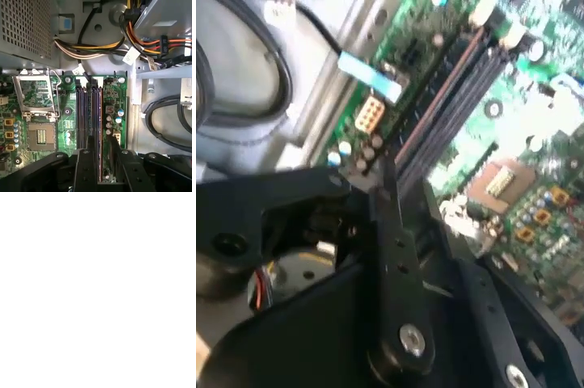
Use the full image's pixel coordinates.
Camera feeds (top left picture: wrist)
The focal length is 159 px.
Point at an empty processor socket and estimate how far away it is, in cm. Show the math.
Location: (41, 137)
Edges: (28, 136), (55, 136)
Size in pixels = 55 - 28 = 27 px
Real size: about 3.8 cm
Distance from the camera = focal length * real size / size in pixels = 159 * 3.8 / 27 = 22.4 cm
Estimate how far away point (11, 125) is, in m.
0.220
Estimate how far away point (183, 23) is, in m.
0.146
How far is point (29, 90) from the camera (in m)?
0.216
